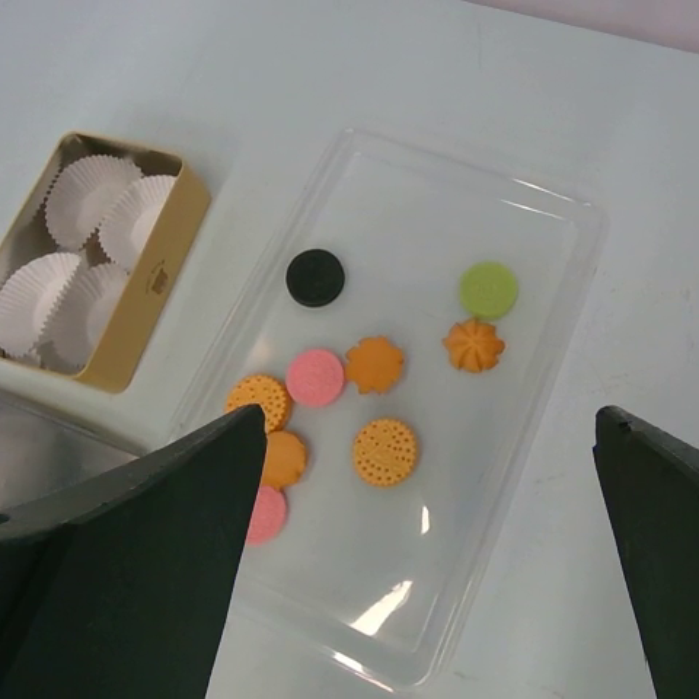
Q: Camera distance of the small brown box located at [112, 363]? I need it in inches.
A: 16.4 inches
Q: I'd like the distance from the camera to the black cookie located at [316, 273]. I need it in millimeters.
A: 447 millimeters
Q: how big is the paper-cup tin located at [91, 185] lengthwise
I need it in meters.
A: 0.081 meters
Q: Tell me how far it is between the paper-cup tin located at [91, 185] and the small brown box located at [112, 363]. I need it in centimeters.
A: 17.0 centimeters
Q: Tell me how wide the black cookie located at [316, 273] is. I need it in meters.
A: 0.046 meters
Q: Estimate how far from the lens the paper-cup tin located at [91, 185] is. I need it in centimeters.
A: 47.6 centimeters
